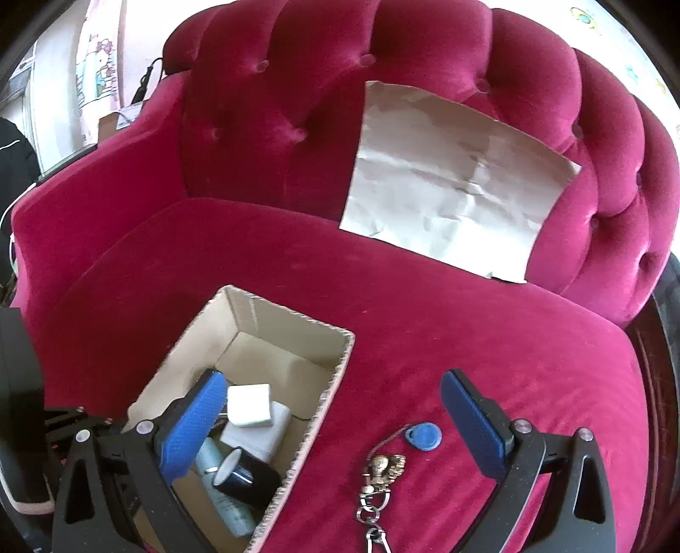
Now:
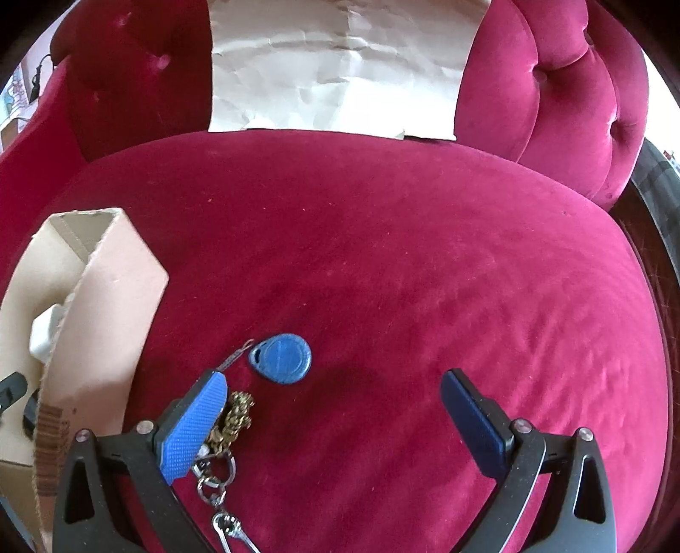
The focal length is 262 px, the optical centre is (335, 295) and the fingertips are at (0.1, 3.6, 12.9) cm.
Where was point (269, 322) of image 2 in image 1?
[417, 414]
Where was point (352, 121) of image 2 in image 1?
[458, 256]
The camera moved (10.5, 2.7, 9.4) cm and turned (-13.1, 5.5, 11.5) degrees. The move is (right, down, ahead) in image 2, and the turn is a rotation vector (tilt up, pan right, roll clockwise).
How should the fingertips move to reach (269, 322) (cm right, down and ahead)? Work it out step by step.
In image 1: (417, 414)
Lens distortion: too large to triangulate
Depth by eye ~ 14.4 cm
Right of the camera = (x - centre x) * depth / focal length = (269 - 335) * 14.4 / 262 = -3.6 cm
Down from the camera = (y - centre y) * depth / focal length = (322 - 295) * 14.4 / 262 = 1.5 cm
From the fingertips = (right, down, depth) - fingertips = (-3.6, 1.5, 14.4) - (0.1, 3.6, 12.9) = (-3.7, -2.1, 1.5) cm
Would the fingertips close on that exact spot? no
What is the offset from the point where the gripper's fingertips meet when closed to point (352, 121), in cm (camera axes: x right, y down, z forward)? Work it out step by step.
In image 1: (458, 256)
Lens distortion: too large to triangulate
Depth by eye ~ 25.0 cm
Right of the camera ~ 2.0 cm
Down from the camera ~ -19.8 cm
From the fingertips = (right, down, depth) - fingertips = (2.0, -19.8, 25.0) - (0.1, 3.6, 12.9) = (1.9, -23.4, 12.1) cm
Would the fingertips close on that exact spot? no
